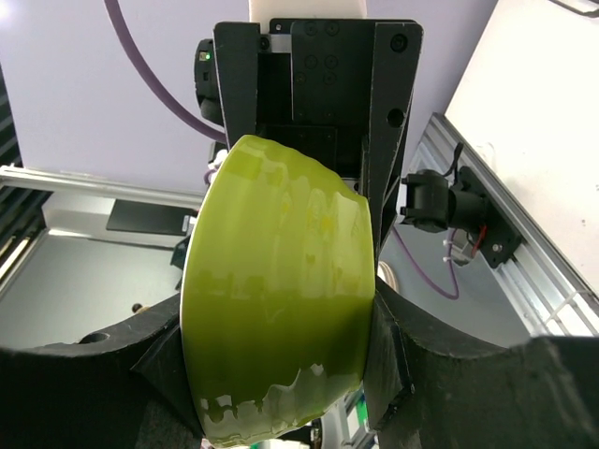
Is the yellow-green bowl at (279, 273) at a distance of less than 0.024 meters from the tips of the gripper fingers? True or false?
False
